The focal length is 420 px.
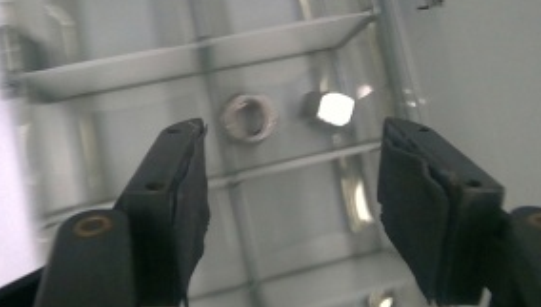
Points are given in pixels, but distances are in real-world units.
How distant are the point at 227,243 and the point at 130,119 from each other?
6.8 centimetres

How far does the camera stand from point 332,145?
19.1cm

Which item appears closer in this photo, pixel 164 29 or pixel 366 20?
pixel 366 20

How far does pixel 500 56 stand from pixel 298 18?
100 mm

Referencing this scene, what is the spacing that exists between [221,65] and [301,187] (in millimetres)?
65

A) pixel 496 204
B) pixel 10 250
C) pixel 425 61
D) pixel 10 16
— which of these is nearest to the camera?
pixel 496 204

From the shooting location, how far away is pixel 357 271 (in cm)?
18.3

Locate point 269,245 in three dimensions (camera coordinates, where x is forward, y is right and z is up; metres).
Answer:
(0.185, -0.001, -0.040)

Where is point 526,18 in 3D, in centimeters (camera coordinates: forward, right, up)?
(20.3, 12.7, 6.7)

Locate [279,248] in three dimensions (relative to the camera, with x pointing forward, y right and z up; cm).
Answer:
(18.6, 0.4, -4.1)

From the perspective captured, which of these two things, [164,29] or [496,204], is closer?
[496,204]

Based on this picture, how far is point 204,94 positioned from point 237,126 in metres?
0.021

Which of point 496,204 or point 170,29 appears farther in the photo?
point 170,29

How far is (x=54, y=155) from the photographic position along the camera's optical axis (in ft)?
0.566

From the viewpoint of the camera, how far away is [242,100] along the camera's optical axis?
0.578ft

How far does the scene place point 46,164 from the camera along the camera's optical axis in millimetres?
172

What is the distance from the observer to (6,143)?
0.170 m

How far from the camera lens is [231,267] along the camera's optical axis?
0.598 feet

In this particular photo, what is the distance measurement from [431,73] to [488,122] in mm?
38

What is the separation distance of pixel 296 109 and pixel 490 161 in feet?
0.313

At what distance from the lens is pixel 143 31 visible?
0.178 metres

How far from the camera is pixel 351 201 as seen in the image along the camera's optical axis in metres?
0.191

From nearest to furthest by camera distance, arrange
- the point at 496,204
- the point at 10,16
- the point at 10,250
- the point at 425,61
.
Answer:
the point at 496,204 < the point at 10,16 < the point at 10,250 < the point at 425,61
